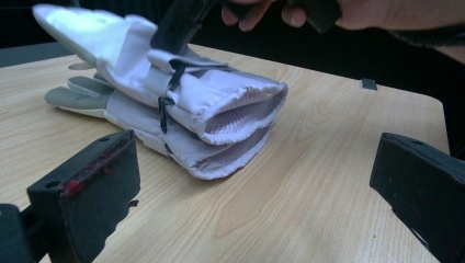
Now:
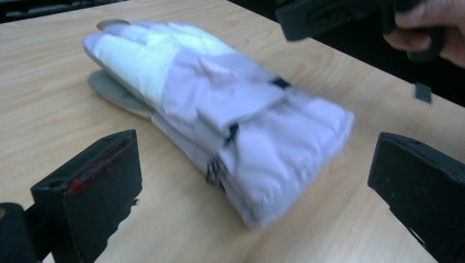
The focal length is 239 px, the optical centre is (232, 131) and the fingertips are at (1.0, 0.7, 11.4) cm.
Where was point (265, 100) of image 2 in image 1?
[210, 62]
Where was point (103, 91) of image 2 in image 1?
[58, 100]
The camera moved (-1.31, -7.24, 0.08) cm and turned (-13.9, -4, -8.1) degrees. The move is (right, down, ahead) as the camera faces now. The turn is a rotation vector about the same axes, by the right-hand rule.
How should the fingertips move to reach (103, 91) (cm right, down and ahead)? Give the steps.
Same point in image 1: (58, 100)
Lens distortion: small
With the camera's turn undone = (58, 100) rotated by (13.9, 4, 8.1) degrees = (81, 17)
Shift in y = 17 - 91 = -74 px
Pixels from centre = 17 - 131 = -114 px
Depth = (focal length · move down - pixels from centre · move ahead) / shift = (239 · (-7.24) - (-114) · 0.08) / (-74) = (-1730.36 - (-9.12)) / (-74) = -1721.24 / (-74) = 23.3 cm
Right of the camera = (x - centre x) · depth / focal length = (103 - 232) · 23.3 / 239 = -12.6 cm
Down from the camera = (y - centre y) · depth / focal length = (91 - 131) · 23.3 / 239 = -3.9 cm
From the fingertips = (right, down, depth) - fingertips = (-12.6, -3.9, 23.3) - (1.0, 0.7, 11.4) = (-13.6, -4.6, 11.9) cm
If I closed now, would that point be between the fingertips? no
